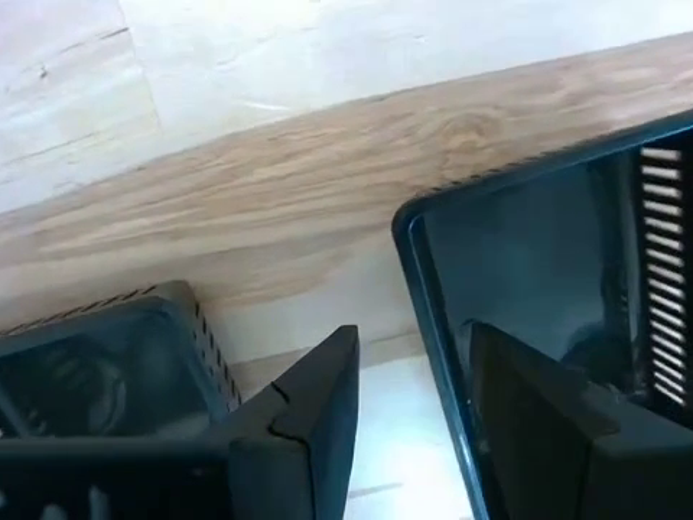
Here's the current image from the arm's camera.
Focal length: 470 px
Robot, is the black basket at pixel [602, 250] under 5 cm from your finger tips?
Nope.

